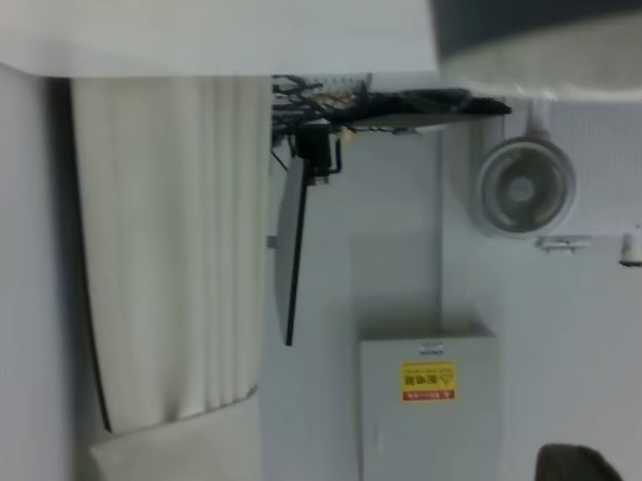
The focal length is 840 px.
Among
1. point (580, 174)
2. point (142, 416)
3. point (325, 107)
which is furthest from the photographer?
point (580, 174)

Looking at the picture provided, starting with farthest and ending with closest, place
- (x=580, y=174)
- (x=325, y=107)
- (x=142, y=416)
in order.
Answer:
(x=580, y=174), (x=325, y=107), (x=142, y=416)

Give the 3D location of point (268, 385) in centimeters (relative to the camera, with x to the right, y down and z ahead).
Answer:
(-16.4, 46.0, 264.7)

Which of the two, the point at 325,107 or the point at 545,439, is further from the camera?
the point at 545,439

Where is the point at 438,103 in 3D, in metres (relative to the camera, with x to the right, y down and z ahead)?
(0.195, -0.228, 1.432)

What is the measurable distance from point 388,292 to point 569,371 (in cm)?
61.2

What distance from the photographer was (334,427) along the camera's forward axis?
265.4 centimetres

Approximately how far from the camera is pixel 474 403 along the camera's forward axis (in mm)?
2625

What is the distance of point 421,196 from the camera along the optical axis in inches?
102.86

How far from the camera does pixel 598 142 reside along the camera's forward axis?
2.337m

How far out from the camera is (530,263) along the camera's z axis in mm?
2628

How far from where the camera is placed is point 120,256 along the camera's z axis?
73.2 centimetres

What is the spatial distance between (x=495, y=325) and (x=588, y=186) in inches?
21.13

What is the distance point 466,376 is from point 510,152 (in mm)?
783

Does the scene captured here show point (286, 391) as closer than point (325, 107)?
No

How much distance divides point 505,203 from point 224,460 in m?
1.598

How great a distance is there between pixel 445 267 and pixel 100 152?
6.555 feet

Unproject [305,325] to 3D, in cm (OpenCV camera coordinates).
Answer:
(-5.0, 26.8, 263.7)

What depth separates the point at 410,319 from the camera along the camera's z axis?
2.637 m

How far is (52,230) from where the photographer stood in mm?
720

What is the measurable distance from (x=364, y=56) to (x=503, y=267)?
208.8cm

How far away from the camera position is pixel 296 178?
64.05 inches

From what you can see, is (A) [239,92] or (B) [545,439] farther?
(B) [545,439]
